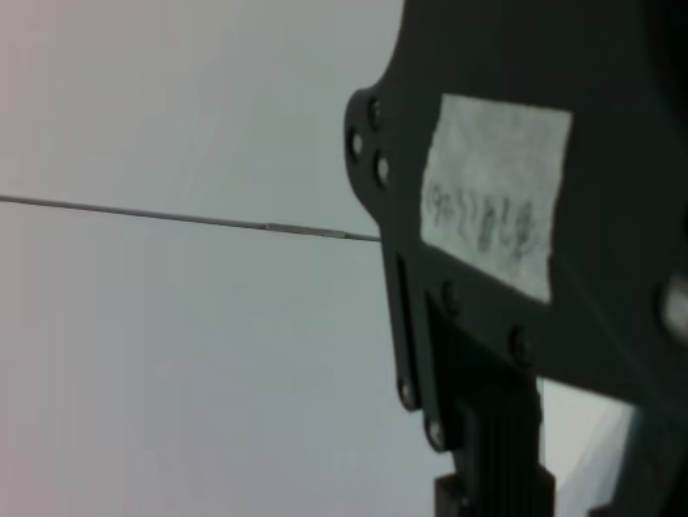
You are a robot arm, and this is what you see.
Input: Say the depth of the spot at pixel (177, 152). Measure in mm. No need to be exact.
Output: 434mm
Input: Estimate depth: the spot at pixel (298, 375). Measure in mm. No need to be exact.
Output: 439mm
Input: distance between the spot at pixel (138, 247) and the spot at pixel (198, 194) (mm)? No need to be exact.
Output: 43mm
